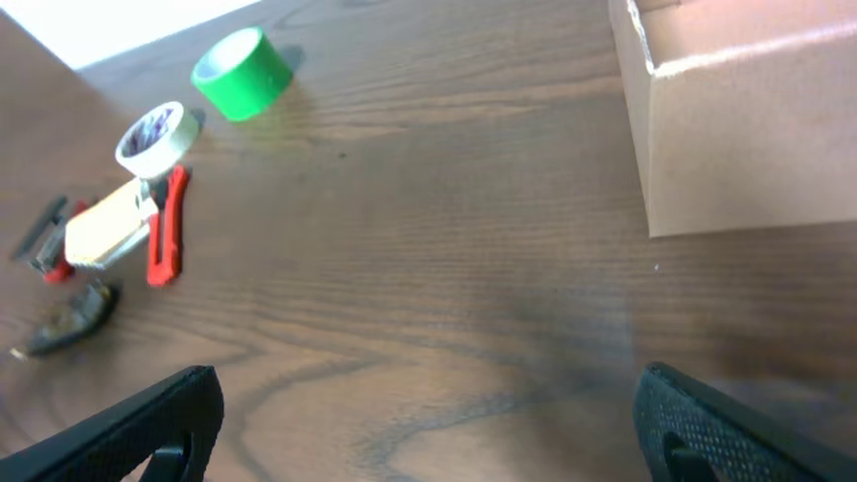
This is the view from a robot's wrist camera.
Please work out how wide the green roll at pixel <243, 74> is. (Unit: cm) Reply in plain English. The breadth of the green roll at pixel <243, 74> is about 8 cm.
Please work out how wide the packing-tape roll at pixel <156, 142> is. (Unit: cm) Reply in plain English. The breadth of the packing-tape roll at pixel <156, 142> is about 8 cm.
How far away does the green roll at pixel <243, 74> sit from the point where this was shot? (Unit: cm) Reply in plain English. Looking through the camera, the green roll at pixel <243, 74> is about 41 cm away.
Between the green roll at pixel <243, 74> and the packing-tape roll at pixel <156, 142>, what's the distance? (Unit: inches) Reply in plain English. The 3D distance between the green roll at pixel <243, 74> and the packing-tape roll at pixel <156, 142> comes to 5 in.
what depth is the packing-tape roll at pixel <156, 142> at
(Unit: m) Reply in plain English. Along the camera's viewing axis, the packing-tape roll at pixel <156, 142> is 0.46 m out.
